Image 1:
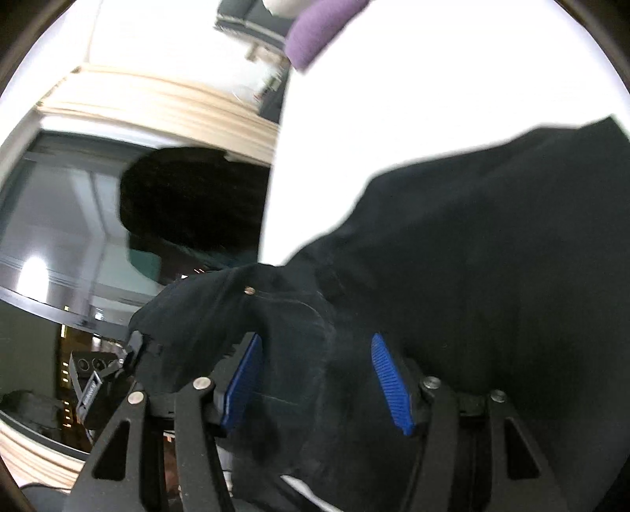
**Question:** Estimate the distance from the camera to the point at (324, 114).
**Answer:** 37.0 centimetres

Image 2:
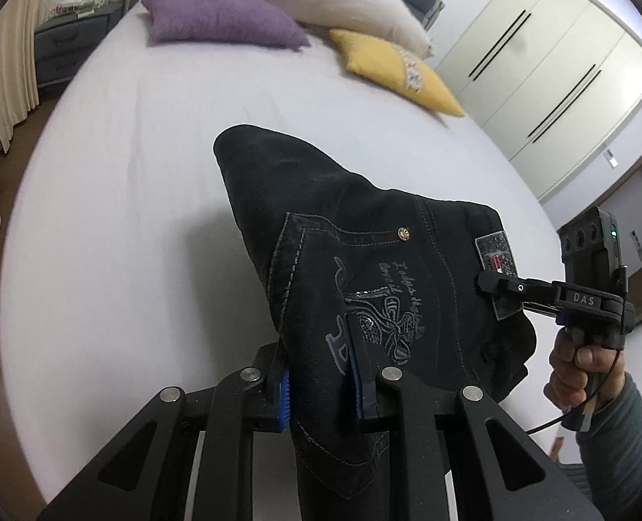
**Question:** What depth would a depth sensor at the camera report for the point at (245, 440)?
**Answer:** 5.4 centimetres

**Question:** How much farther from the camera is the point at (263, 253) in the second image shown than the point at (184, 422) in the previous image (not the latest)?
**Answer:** 5.6 centimetres

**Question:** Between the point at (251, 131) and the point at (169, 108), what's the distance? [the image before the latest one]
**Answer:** 61.6 centimetres

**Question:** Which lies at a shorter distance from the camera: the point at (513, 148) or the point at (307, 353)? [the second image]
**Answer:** the point at (307, 353)

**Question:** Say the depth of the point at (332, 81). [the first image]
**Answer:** 38.3 centimetres

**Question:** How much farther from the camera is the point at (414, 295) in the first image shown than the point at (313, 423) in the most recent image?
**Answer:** 5.4 centimetres

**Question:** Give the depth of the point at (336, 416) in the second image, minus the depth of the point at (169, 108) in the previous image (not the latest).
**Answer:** -102.4 centimetres

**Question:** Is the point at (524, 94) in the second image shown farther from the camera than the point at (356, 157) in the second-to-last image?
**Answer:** yes

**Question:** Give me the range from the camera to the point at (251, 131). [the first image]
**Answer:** 146.8 centimetres

